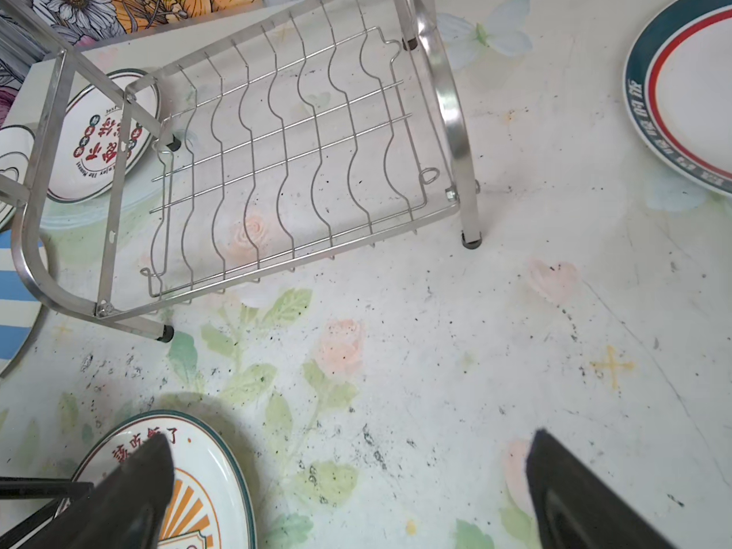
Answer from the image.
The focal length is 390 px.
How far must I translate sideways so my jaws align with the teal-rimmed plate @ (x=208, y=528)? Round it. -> Left by 0.12 m.
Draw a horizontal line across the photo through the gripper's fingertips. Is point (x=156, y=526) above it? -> No.
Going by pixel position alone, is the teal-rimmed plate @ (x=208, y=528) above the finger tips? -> No.
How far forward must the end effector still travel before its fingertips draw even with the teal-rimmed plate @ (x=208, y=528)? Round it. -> 0.11 m.
